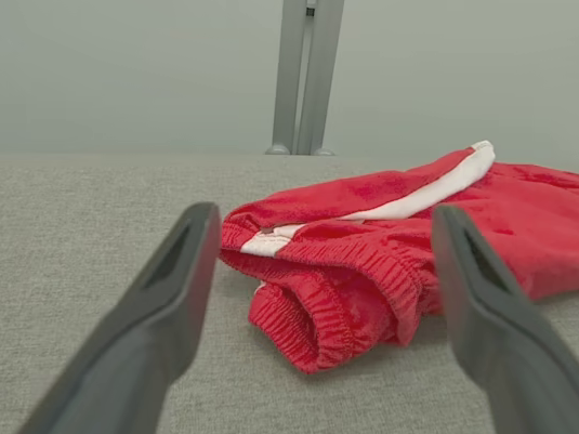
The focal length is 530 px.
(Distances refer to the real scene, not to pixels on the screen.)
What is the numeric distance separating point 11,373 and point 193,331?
19.3 cm

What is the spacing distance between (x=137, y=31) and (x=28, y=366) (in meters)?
0.539

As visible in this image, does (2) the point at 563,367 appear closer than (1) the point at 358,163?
Yes

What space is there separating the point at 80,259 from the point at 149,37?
459 millimetres

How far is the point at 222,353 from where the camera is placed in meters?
0.260

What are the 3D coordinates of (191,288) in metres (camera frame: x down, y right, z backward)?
(0.011, -0.016, -0.085)

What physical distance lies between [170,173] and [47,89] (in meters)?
0.386

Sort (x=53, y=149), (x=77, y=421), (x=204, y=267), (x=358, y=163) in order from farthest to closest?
1. (x=53, y=149)
2. (x=358, y=163)
3. (x=204, y=267)
4. (x=77, y=421)

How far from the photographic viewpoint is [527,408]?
6.9cm

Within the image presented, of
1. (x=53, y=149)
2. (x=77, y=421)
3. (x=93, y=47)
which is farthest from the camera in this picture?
(x=53, y=149)

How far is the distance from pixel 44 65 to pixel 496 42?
0.630 meters

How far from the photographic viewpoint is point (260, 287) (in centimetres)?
27.5

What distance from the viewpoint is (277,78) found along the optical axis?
741 mm

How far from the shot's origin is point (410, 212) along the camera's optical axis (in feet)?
1.103

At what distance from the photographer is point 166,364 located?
79 mm

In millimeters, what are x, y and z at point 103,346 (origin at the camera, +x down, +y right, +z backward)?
(17, -25, -72)

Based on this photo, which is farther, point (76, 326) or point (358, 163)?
point (358, 163)

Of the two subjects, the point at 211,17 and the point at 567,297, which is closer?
the point at 567,297

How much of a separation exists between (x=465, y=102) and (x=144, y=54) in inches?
18.83

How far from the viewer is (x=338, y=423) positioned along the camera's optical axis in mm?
234

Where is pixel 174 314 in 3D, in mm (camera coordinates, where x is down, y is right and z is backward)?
(14, -17, -80)

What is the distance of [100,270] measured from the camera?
0.303m

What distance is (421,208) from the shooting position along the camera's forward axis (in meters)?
0.344
